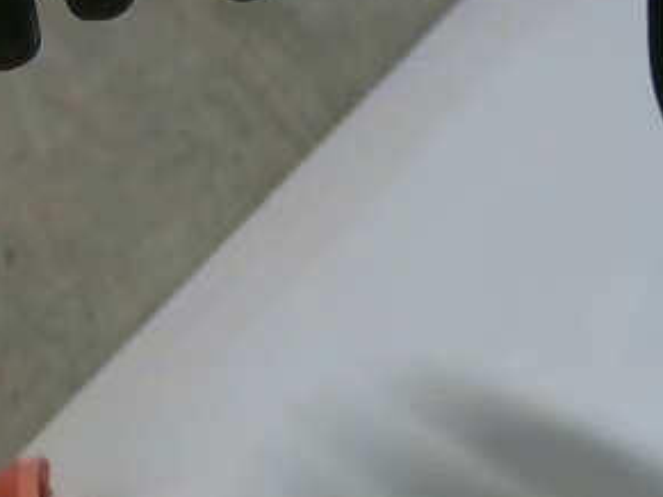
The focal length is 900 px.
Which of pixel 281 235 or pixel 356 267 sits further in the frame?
pixel 281 235

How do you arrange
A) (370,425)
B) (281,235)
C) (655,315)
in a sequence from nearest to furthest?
(655,315), (370,425), (281,235)

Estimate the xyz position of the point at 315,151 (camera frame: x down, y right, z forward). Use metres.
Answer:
(-0.069, -0.012, 0.652)

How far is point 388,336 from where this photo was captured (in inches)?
13.85

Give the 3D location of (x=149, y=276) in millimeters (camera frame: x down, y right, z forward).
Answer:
(20, -129, 626)

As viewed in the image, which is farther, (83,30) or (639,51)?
(83,30)

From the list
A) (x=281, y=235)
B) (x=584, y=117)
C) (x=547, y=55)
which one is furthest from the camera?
(x=281, y=235)

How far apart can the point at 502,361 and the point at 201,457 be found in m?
0.156

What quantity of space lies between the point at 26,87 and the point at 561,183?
1.244 feet

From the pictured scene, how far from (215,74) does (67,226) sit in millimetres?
147

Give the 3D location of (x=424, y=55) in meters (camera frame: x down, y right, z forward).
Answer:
(-0.132, 0.063, 0.637)

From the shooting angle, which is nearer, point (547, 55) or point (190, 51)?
point (547, 55)

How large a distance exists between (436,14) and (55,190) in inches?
12.10

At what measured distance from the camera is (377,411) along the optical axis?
0.317 meters

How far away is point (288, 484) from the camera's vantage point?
1.044 feet

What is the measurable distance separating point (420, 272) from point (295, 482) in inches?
4.21

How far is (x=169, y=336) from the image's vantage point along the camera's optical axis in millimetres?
559

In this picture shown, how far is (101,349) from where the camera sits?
618 mm

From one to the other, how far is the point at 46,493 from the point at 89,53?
0.326m

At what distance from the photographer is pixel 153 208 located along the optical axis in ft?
2.042

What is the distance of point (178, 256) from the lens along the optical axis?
632 mm

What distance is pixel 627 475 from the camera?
0.222 meters

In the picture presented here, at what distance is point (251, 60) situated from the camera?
0.638m
